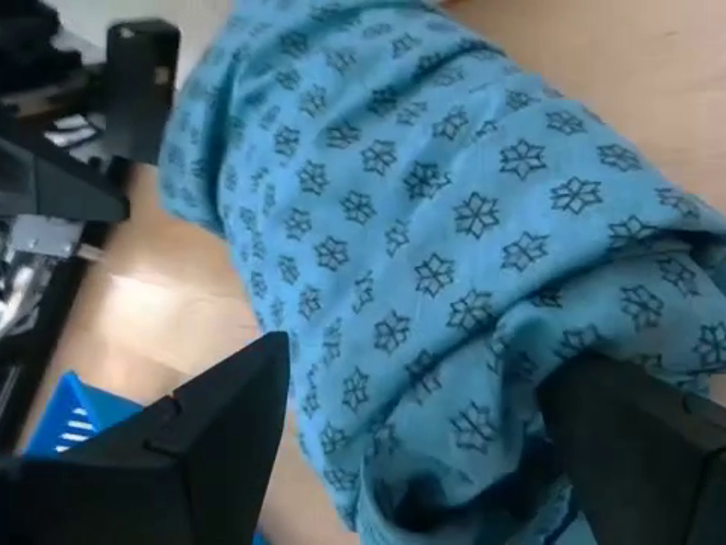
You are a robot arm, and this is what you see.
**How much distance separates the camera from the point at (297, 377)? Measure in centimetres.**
13

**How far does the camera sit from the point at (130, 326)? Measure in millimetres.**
348

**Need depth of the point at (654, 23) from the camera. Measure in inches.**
7

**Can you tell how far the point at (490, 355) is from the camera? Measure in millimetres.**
94

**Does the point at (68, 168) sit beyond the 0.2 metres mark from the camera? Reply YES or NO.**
NO

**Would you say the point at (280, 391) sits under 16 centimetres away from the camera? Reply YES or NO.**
YES

